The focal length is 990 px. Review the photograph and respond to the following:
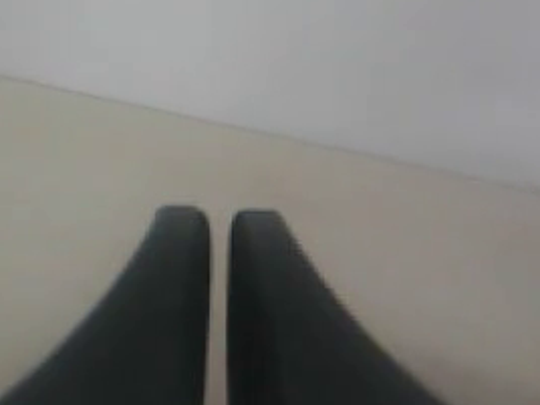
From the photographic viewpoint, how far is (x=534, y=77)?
665mm

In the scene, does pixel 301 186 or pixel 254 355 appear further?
pixel 301 186

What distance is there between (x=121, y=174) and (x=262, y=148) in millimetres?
114

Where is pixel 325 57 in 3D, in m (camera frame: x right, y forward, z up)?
(0.039, 0.686, 0.100)

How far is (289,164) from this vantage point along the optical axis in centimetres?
68.1

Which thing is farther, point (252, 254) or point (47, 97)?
point (47, 97)

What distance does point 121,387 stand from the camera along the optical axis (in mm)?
77

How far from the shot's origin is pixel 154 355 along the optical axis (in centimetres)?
8.3

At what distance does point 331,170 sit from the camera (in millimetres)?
684

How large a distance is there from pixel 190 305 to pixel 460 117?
2.017 feet

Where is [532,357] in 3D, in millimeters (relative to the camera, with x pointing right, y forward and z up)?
(132, 525, -76)

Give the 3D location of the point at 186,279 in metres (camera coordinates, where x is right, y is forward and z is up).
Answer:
(-0.008, 0.098, -0.007)

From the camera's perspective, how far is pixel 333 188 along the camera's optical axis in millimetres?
661

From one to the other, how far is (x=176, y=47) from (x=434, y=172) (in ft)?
0.66

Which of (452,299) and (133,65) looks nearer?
(452,299)

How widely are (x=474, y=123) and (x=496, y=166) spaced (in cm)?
3.5

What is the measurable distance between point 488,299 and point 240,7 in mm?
258

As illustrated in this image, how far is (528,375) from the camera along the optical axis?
1.674 ft

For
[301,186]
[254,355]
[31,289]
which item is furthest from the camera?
[301,186]

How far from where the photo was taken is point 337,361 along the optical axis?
0.277ft

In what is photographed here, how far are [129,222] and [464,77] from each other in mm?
251

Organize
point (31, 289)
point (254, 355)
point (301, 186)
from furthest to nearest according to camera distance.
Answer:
point (301, 186), point (31, 289), point (254, 355)

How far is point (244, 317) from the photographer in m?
0.09
